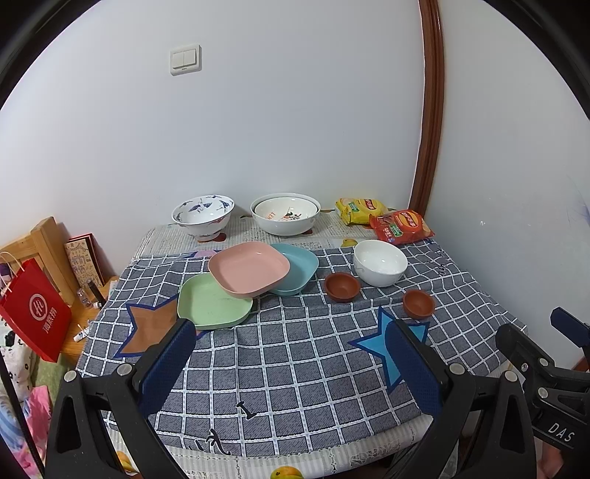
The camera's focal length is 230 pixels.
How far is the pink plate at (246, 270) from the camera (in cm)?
45.7
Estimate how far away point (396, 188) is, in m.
0.779
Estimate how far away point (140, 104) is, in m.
0.445
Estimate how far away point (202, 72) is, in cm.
44.2
